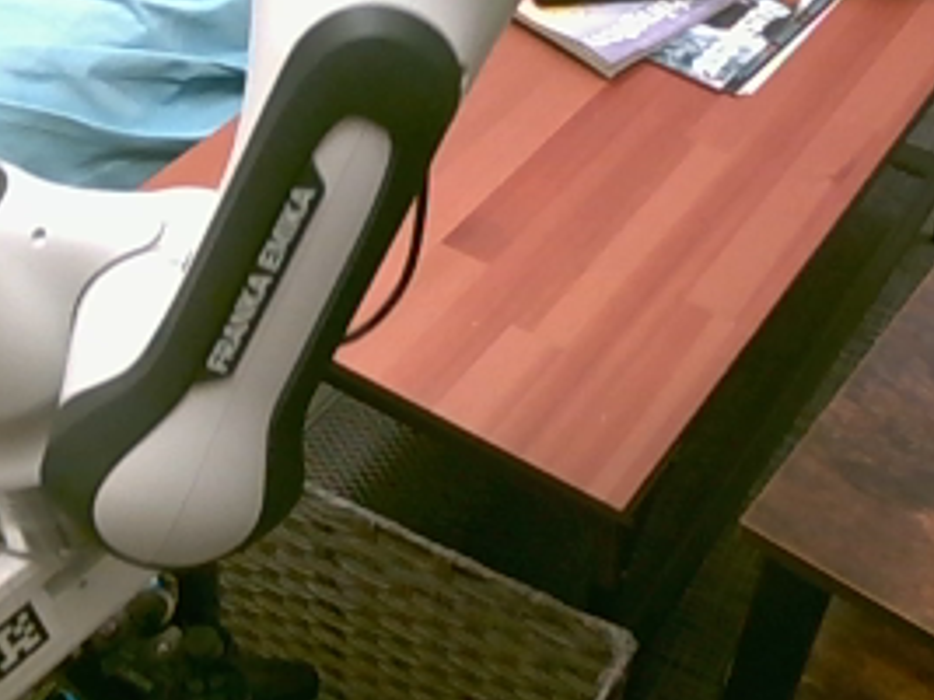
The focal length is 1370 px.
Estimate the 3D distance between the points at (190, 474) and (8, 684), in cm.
23.4
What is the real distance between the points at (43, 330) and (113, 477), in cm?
9.9
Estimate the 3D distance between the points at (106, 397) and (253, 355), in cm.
6.2
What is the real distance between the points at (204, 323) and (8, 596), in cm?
24.4
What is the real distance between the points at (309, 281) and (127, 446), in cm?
9.6
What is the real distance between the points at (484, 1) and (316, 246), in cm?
10.8
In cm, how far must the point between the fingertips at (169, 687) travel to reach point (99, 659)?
8.0
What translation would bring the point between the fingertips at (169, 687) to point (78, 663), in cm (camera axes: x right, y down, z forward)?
-2.0, -3.4, -8.3
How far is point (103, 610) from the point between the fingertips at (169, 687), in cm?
11.3
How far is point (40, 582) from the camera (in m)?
0.67
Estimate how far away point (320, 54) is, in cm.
47.2
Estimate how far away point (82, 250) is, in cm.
58.3
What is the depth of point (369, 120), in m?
0.48
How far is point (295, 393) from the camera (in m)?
0.53
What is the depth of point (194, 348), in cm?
50.9
